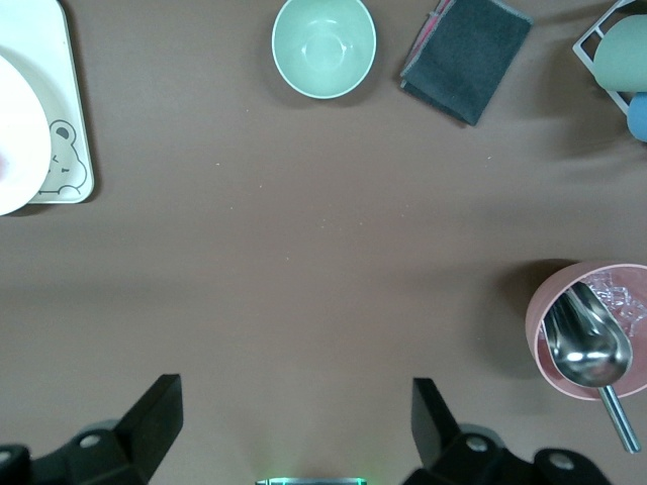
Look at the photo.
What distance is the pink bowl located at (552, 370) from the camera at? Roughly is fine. about 54 centimetres
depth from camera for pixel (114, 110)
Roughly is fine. about 52 centimetres
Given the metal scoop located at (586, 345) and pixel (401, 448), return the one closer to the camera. the metal scoop located at (586, 345)
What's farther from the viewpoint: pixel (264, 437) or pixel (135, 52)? pixel (264, 437)
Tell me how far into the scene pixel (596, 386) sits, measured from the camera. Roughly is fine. about 52 centimetres
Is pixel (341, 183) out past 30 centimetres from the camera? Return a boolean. true
